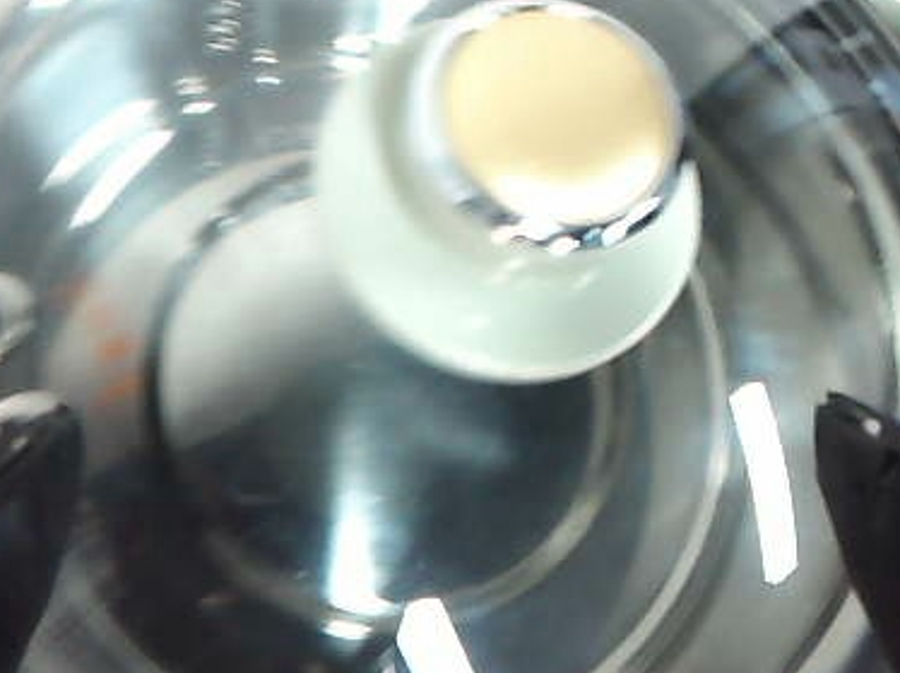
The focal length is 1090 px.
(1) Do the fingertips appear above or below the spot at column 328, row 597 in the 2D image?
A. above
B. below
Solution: A
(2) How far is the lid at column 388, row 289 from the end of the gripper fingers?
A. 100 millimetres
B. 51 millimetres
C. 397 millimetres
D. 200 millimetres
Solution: B
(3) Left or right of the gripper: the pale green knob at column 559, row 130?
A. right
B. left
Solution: A
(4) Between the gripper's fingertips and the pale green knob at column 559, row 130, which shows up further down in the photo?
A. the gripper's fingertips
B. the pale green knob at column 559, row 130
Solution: A
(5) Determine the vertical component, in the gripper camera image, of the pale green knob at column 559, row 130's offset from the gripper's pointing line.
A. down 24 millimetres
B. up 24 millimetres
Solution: B
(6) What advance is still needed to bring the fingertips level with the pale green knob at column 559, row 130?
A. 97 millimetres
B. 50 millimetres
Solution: B
